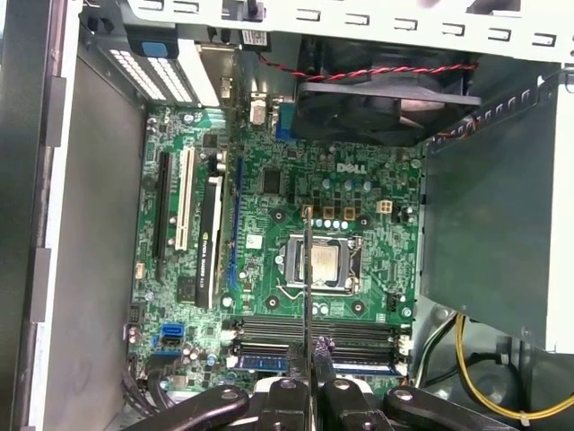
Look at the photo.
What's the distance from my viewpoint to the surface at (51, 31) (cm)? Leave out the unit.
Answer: 15.4
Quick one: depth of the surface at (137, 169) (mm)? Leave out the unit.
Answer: 303
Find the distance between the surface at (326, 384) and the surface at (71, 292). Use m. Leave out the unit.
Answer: 0.179
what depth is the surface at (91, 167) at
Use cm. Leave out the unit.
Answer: 22.9
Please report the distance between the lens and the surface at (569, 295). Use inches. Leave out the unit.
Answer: 6.9
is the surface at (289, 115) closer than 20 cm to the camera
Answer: no
